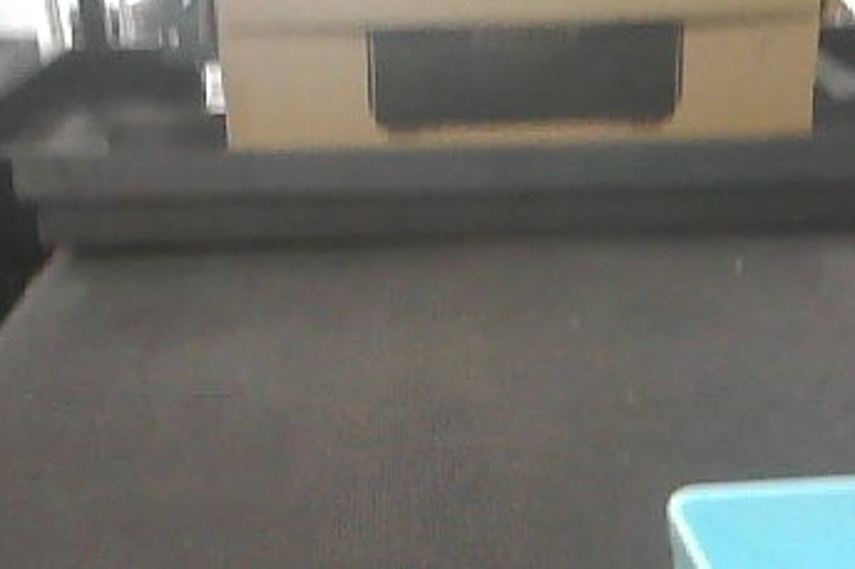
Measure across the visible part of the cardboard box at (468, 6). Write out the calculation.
Real span ≈ 44.9 cm
Edge pixels: (217, 6), (818, 6)
Apparent span = 818 - 217 = 601 px
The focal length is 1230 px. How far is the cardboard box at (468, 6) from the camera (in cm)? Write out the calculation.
Distance from the camera = focal length × real span / apparent span = 1230 × 44.9 / 601 = 91.9 cm
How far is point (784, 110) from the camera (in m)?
0.967
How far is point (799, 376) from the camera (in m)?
0.759
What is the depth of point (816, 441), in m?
0.688
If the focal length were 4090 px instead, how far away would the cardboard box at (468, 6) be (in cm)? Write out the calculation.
Distance from the camera = focal length × real span / apparent span = 4090 × 44.9 / 601 = 305.6 cm
